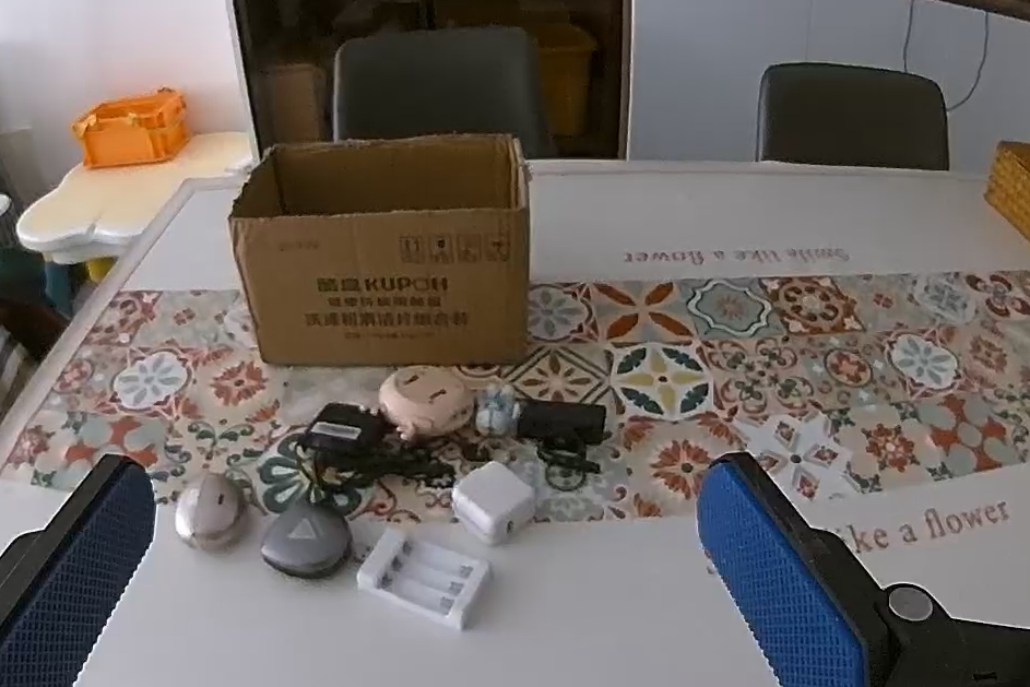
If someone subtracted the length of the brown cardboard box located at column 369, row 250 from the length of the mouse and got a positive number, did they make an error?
yes

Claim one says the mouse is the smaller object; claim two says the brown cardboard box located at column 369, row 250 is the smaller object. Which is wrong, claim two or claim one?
claim two

